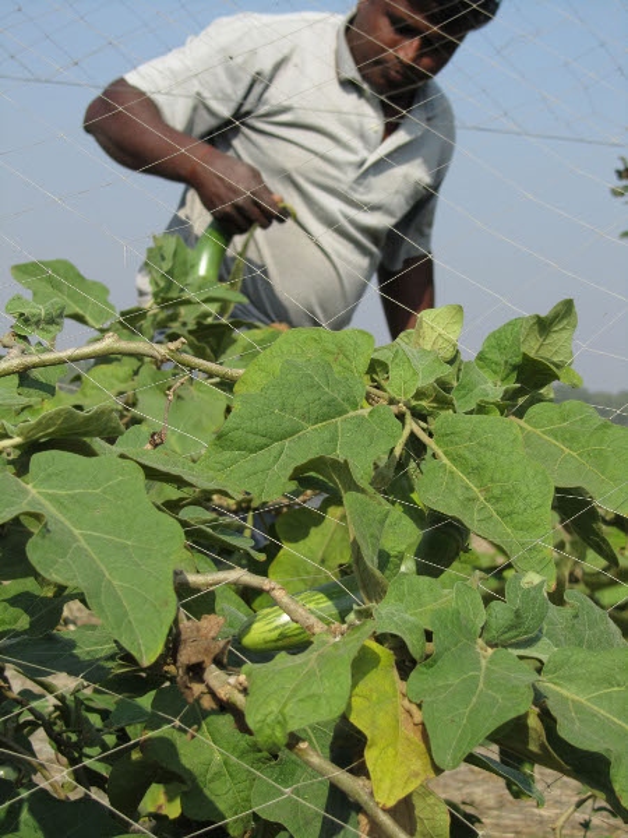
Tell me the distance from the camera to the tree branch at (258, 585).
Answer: 5.0 feet
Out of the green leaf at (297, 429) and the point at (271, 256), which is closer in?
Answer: the green leaf at (297, 429)
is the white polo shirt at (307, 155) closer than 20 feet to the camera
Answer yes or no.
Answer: yes
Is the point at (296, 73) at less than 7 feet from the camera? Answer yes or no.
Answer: no
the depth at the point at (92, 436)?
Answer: 5.1 feet
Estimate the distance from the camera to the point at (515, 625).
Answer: 4.9 feet
